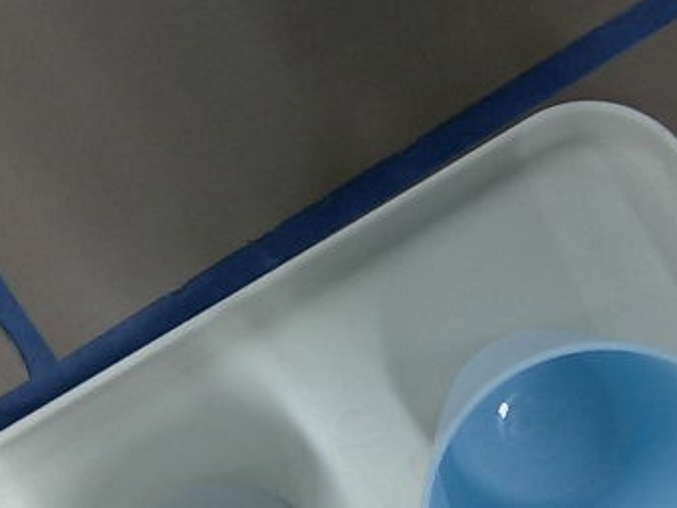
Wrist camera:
Guess how far pixel (243, 495) is from the lens. Reply in plain English. Answer: Roughly 26.4 cm from the viewpoint.
I want to know how far pixel (441, 372) is from pixel (541, 505). Reply in plain English. Answer: Roughly 4.8 cm in a straight line.
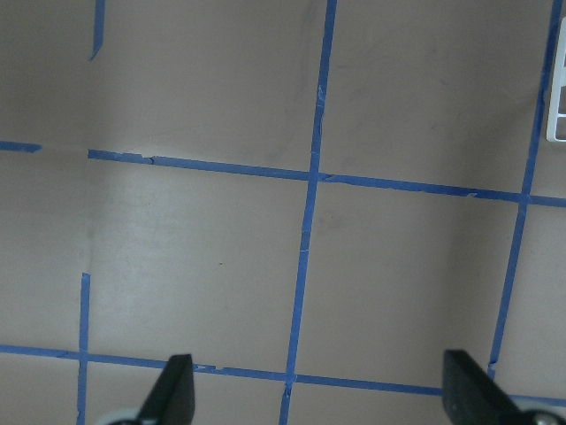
Guess how far pixel (331, 286) is from the lens. Reply in plain English. Answer: Roughly 47.4 cm from the viewpoint.
I want to know how far pixel (369, 81) is from pixel (212, 18). Reply in plain English. Answer: Roughly 18.0 cm in a straight line.
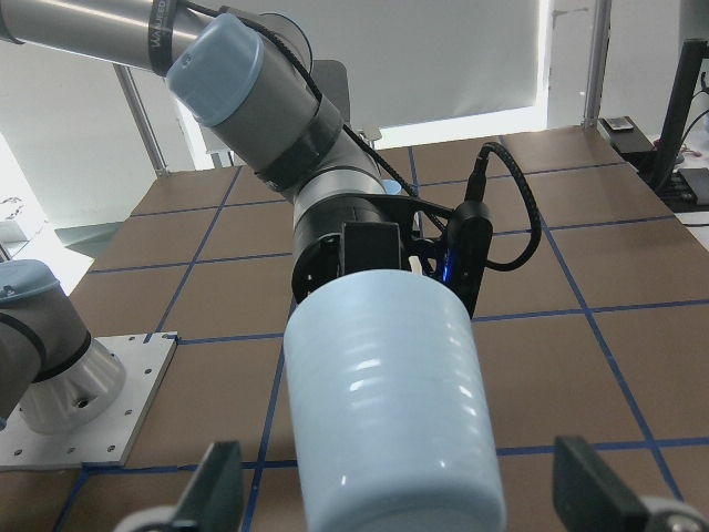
Guess how far pixel (464, 206) is from the lens. Reply in plain English. Answer: Roughly 31.7 cm from the viewpoint.
I want to know how far pixel (338, 305) is from pixel (464, 206). Reply in plain English. Answer: Roughly 15.8 cm in a straight line.
